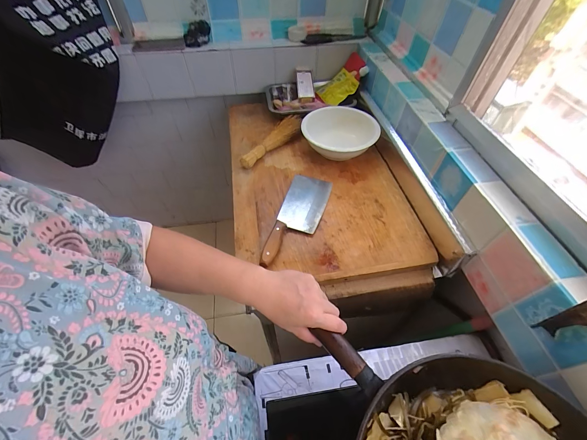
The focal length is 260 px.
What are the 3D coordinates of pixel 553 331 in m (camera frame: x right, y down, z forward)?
(0.372, 0.160, 0.380)

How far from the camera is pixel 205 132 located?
1.066m

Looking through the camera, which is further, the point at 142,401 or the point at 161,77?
the point at 161,77

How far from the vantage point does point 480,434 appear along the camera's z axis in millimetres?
327

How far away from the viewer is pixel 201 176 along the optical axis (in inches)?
51.28

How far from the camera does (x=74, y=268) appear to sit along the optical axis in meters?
0.232

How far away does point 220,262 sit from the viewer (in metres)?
0.386

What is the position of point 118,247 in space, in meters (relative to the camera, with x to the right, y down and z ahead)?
(-0.204, 0.033, 0.309)

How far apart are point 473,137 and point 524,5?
219 mm

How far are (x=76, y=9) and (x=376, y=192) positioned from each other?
0.918 meters

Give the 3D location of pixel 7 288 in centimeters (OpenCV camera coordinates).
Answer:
(-19.6, 4.7, 18.1)

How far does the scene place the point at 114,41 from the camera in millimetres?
763

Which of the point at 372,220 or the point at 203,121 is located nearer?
the point at 372,220

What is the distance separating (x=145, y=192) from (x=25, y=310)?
125.2 cm

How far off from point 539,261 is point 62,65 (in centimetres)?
115.4

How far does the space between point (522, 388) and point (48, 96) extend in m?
1.276

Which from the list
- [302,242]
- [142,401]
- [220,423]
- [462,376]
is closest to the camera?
[142,401]

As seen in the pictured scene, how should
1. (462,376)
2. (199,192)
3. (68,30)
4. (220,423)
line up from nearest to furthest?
(220,423) < (462,376) < (68,30) < (199,192)

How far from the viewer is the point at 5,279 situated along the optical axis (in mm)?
181

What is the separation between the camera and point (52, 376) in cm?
17.6

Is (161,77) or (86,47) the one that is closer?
(86,47)

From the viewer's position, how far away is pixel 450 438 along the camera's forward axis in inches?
12.64

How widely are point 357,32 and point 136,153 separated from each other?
42.68 inches
